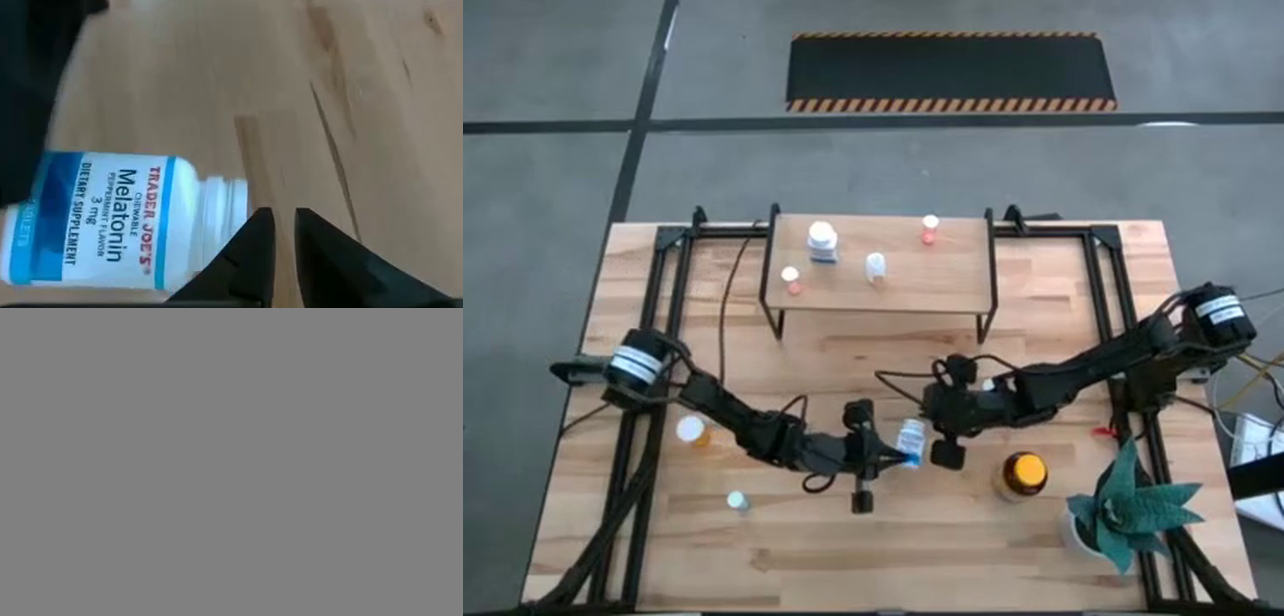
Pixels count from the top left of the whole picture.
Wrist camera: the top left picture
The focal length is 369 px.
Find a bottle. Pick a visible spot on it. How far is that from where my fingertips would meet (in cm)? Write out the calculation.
Where the fingertips would meet: at (292, 230), depth ≈ 10.9 cm
Bottle: at (108, 221), depth ≈ 12.6 cm
Forward = object depth - fingertip depth = 12.6 - 10.9 = 1.7 cm
Right of the fingertips ≈ -6.1 cm
Down from the fingertips ≈ 0.0 cm
Total distance = sqrt(forward^2 + right^2 + down^2) = sqrt(1.7^2 + (-6.1)^2 + 0.0^2) = 6.3 cm
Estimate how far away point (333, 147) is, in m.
0.185
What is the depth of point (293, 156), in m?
0.182
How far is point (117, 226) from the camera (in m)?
0.126
